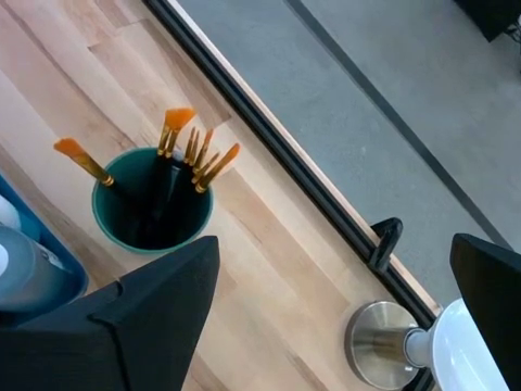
Q: Straight-line from the fingertips, is the black frame rail located at (x=306, y=180) further than 20 centimeters away? (yes/no)
A: Yes.
Q: Seen in this image, does the gripper lie left or right of the metal stand located at (x=373, y=345)?
A: Left.
Q: For the gripper to reach the metal stand located at (x=373, y=345), is the correct image-space direction down or up?
A: Down.
